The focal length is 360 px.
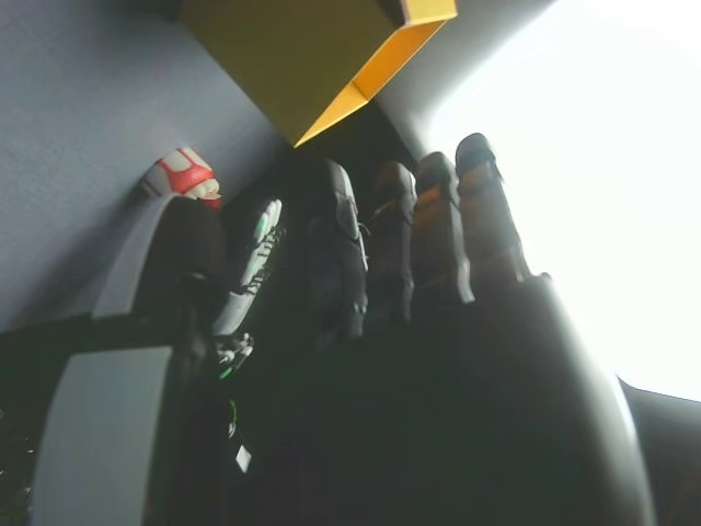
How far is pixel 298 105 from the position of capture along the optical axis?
192 mm
